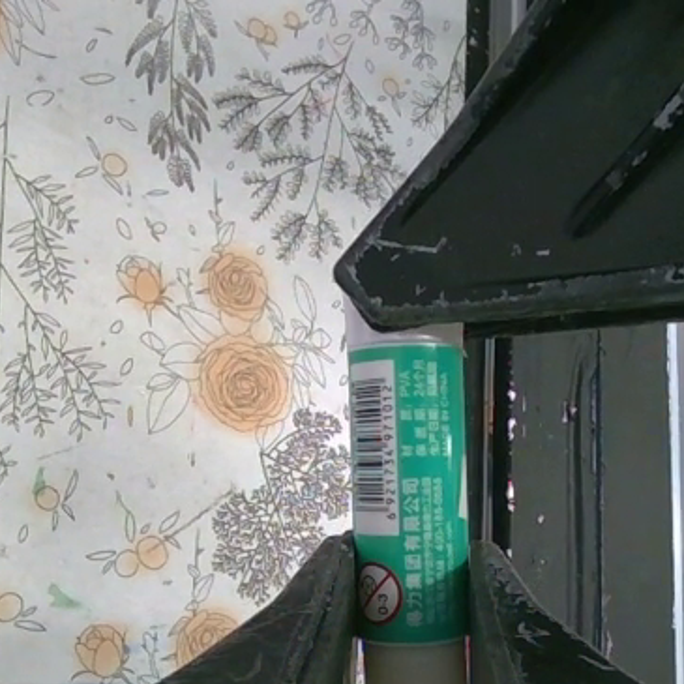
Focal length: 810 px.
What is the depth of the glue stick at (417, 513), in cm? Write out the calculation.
Physical size ≈ 1.8 cm
Edge pixels: (352, 516), (465, 512)
Apparent size = √((465 - 352)² + (516 - 512)²) = 113 px
Distance = focal length × physical size / apparent size = 810 × 1.8 / 113 = 12.9 cm
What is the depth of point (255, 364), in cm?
33.7
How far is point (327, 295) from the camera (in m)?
0.360
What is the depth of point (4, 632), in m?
0.272
